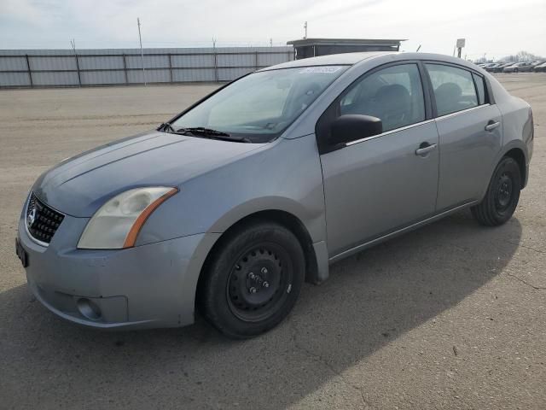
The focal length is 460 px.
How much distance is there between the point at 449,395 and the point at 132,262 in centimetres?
169

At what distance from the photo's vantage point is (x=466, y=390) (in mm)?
2271

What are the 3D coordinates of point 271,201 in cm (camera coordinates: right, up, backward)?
(-1, 2, -261)

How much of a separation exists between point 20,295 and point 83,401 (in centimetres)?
137

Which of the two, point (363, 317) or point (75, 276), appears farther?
point (363, 317)

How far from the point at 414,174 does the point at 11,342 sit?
9.47ft

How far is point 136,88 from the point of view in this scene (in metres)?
31.8

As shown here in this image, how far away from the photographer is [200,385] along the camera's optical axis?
2.36 m

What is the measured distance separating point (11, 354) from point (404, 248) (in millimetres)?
3071

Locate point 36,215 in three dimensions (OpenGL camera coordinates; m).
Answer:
(-1.38, -0.06, -2.66)

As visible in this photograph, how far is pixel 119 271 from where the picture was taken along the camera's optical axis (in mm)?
2258

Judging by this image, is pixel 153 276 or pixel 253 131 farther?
pixel 253 131

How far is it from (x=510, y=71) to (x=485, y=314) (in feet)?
235

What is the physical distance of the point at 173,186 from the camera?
240 centimetres

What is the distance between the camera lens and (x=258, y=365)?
252 cm

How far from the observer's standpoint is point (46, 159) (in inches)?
313

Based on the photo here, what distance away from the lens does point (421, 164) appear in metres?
3.41

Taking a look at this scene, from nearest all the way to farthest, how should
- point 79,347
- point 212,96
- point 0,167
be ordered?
point 79,347 < point 212,96 < point 0,167

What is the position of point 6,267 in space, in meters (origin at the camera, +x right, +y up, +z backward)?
(-2.18, -0.51, -3.73)

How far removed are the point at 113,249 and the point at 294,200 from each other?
105cm

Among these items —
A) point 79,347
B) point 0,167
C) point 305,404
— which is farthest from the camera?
point 0,167

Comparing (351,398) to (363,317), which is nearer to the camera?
(351,398)

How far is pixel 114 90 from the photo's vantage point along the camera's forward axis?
2877cm
